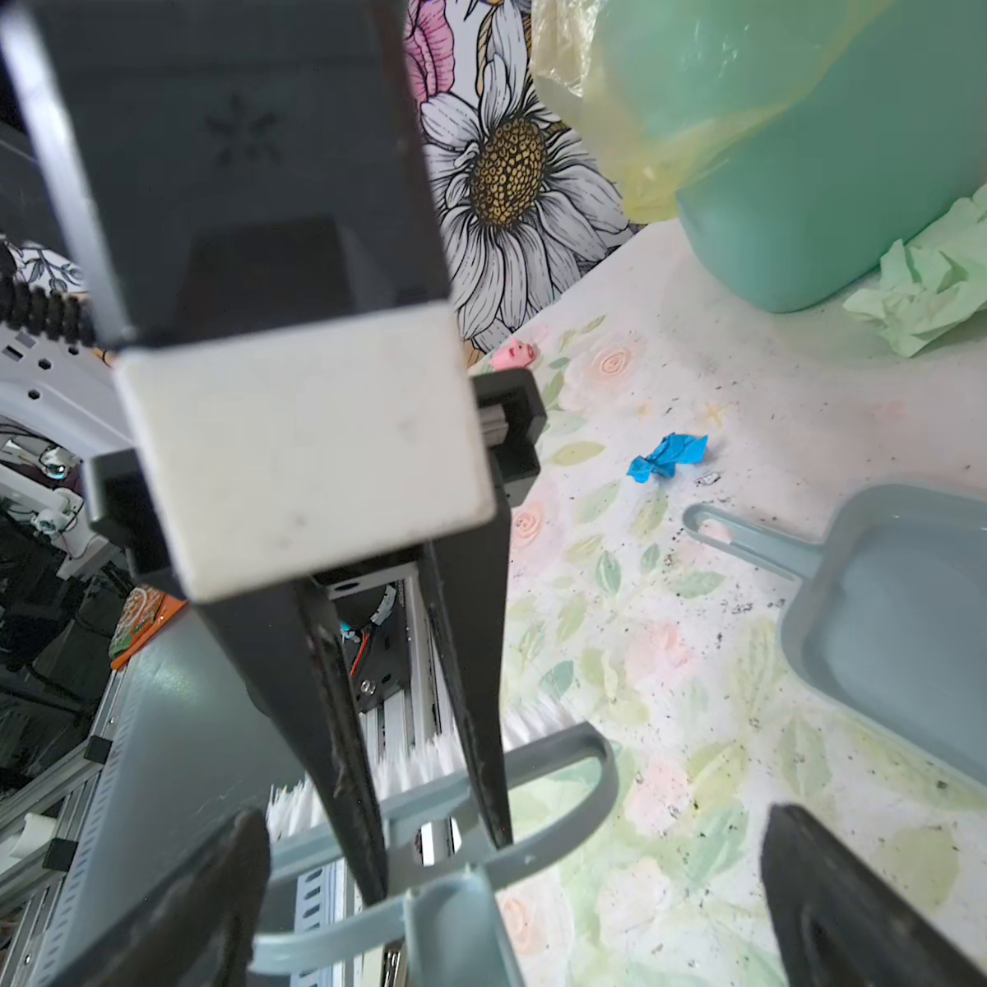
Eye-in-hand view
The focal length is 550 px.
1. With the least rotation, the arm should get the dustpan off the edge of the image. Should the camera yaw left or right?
left
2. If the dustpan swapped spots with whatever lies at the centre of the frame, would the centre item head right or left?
right
